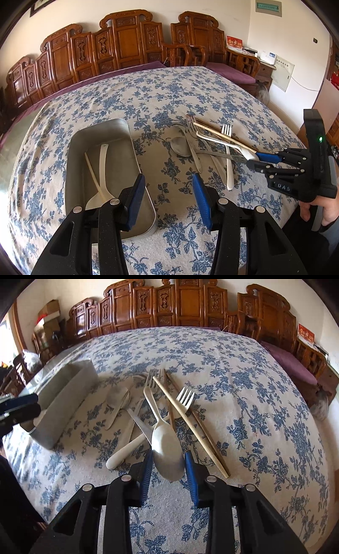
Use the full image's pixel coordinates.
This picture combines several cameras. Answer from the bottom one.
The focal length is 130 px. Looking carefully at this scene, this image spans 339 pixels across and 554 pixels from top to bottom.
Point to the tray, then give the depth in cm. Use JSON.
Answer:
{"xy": [63, 397], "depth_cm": 17.0}

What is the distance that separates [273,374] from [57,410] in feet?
1.611

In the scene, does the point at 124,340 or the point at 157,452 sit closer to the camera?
the point at 157,452

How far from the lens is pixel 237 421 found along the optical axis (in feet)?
0.554

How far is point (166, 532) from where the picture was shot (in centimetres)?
9.4

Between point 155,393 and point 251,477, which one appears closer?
point 251,477

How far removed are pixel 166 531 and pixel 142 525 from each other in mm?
25

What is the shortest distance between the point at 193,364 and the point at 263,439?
0.689 feet

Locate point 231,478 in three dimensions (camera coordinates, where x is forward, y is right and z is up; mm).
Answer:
(123, 70, -63)

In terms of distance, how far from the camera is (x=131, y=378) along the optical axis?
0.252m

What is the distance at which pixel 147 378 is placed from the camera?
9.65 inches

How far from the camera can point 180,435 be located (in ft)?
0.536

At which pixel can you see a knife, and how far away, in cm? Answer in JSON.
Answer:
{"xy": [139, 424], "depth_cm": 16.7}

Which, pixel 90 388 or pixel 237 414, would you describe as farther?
pixel 90 388

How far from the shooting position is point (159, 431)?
0.128 m

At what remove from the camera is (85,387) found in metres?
0.223

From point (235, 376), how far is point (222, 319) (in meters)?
1.095

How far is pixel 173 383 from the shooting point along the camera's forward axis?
22.4 cm

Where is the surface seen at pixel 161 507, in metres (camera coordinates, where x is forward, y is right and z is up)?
(0.112, -0.007, -0.087)
